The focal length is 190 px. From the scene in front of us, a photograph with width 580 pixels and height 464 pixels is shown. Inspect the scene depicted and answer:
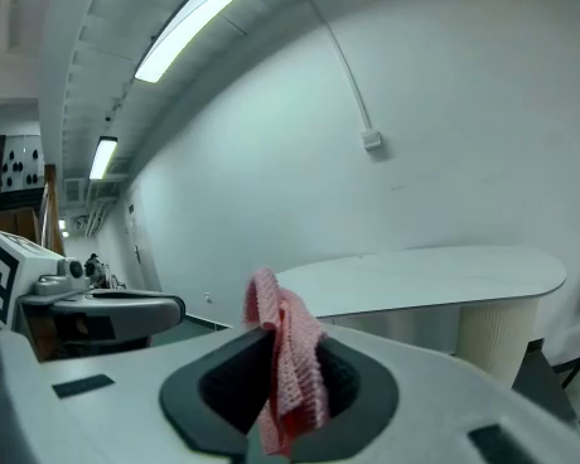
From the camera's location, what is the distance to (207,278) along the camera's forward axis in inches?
72.58

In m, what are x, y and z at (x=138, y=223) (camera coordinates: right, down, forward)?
(-2.632, -0.129, 2.741)

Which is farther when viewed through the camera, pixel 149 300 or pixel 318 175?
pixel 318 175

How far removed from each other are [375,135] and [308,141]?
1.287 feet

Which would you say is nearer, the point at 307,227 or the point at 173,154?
the point at 307,227

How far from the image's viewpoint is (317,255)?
1.180m

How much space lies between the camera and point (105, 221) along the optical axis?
4.139m

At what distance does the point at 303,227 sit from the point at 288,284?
43.4cm

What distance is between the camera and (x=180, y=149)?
173.3cm

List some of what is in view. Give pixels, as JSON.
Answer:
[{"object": "white wall", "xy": [469, 122]}]

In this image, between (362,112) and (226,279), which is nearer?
(362,112)

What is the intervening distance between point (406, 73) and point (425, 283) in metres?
1.006

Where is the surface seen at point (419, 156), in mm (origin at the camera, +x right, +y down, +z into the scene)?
(637, -363, 796)

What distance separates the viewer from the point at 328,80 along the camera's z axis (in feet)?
3.022

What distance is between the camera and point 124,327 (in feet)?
0.327

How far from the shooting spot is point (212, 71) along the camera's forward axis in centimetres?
135.3

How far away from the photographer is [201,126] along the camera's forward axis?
1524 mm

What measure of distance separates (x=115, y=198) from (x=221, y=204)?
3.803 meters
